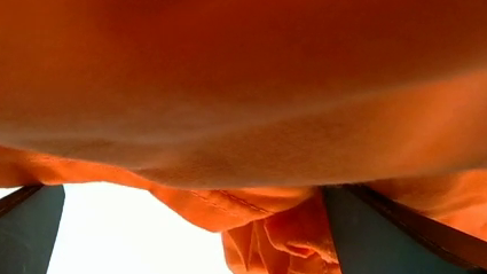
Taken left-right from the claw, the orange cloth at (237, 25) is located 0.3 inches right.
